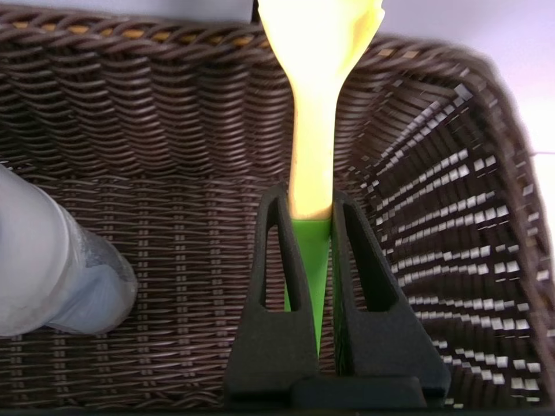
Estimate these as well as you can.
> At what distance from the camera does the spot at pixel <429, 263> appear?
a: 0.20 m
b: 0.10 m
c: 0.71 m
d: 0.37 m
a
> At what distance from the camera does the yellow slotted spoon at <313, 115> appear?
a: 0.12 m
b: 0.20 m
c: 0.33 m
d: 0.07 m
a
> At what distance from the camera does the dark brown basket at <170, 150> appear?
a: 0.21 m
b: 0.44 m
a
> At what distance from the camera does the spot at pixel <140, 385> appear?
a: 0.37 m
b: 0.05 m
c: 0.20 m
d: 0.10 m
c
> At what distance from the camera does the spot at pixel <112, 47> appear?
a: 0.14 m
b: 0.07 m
a
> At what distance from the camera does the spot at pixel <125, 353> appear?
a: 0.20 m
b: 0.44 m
a
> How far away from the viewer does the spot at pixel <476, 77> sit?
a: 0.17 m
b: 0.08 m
a
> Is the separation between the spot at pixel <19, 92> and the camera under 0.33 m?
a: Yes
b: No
a
